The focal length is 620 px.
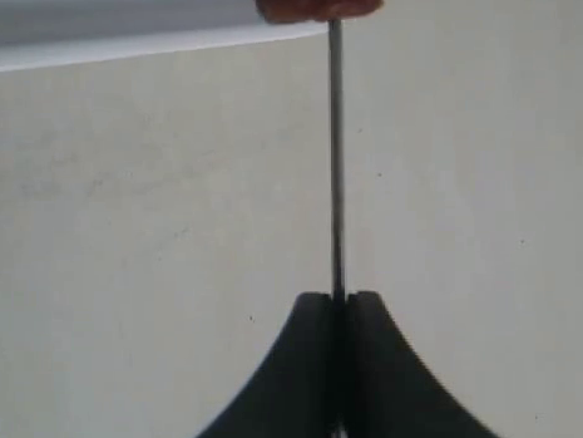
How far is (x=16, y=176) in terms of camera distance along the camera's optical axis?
19.2 cm

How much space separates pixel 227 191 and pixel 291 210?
1.18 inches

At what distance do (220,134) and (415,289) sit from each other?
0.415 feet

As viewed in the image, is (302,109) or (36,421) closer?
(36,421)

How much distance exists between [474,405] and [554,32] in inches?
8.28

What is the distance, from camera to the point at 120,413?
0.220 m

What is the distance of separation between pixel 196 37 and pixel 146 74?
2.3 centimetres

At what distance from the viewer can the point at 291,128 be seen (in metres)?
0.245

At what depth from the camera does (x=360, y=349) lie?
0.094 metres

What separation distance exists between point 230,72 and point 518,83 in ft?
0.576

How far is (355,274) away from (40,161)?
136 mm

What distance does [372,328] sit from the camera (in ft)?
0.330

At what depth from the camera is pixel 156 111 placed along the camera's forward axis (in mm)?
214

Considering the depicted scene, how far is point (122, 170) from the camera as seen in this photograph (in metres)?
0.210

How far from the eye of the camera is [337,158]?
258 millimetres

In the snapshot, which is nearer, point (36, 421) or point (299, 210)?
point (36, 421)

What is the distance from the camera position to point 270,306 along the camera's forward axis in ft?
0.818

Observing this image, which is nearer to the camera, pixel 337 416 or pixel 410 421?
pixel 410 421

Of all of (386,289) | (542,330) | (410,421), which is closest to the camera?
(410,421)

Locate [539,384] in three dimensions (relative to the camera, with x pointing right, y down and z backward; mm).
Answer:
(144, 96, -361)

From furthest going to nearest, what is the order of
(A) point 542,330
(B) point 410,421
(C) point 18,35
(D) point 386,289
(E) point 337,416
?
(A) point 542,330 → (D) point 386,289 → (C) point 18,35 → (E) point 337,416 → (B) point 410,421

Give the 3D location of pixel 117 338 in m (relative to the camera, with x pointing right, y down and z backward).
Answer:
(-0.058, 0.039, -0.216)

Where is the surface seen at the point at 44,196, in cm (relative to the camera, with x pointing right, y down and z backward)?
(-7.6, -0.7, -19.7)
